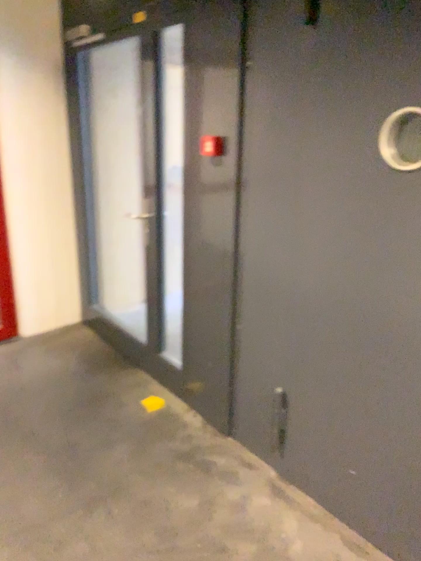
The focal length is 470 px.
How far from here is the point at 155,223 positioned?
286 cm

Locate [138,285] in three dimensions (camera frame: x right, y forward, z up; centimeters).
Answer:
(-63, 415, -9)

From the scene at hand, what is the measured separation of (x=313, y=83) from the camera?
5.79 feet

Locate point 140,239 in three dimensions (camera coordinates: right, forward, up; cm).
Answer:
(-59, 405, 30)

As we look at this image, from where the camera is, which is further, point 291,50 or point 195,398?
point 195,398

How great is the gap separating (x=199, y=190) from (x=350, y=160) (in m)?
0.93

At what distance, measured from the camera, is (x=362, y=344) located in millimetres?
1776

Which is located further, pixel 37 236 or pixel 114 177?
pixel 114 177

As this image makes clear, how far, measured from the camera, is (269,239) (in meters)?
2.09

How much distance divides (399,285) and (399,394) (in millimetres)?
398

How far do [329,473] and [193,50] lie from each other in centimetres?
203

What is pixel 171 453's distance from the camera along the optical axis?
2359 millimetres

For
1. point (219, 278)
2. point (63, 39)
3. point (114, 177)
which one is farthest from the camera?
point (114, 177)

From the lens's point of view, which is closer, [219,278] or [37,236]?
[219,278]

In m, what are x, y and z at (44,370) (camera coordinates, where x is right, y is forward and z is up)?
(-1.08, 3.09, -0.63)

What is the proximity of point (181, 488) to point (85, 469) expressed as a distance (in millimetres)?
475

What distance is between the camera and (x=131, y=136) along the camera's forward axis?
12.4 ft

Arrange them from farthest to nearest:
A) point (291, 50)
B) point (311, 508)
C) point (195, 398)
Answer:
point (195, 398), point (311, 508), point (291, 50)

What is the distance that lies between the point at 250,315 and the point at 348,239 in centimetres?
70

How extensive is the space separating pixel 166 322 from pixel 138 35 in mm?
1763

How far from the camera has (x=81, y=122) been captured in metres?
3.42

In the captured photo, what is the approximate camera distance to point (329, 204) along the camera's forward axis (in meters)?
1.80

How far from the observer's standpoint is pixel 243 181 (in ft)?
7.10
